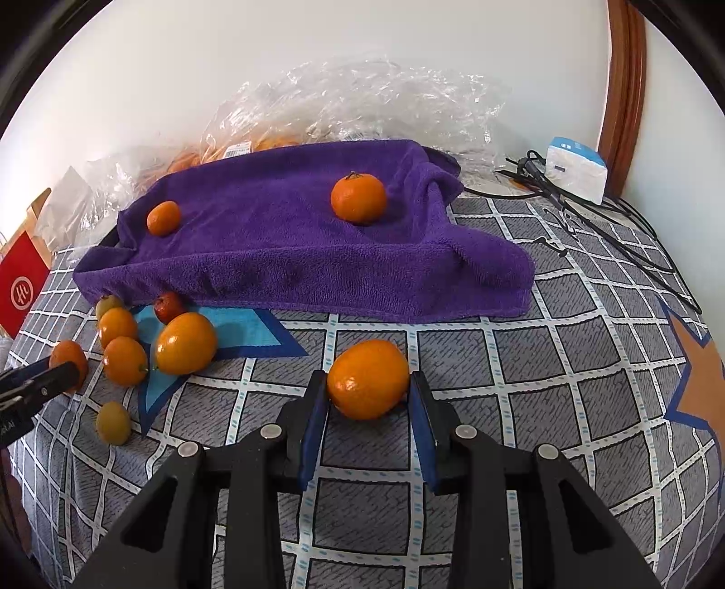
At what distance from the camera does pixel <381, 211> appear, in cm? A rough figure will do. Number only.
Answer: 20
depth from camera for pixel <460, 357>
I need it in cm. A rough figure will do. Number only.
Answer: 13
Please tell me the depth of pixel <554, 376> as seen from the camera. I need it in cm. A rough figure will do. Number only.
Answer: 12
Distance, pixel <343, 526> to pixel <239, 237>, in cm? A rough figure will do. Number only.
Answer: 21
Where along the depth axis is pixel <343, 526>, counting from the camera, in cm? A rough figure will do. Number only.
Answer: 8
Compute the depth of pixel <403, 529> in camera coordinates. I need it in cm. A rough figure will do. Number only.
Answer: 8
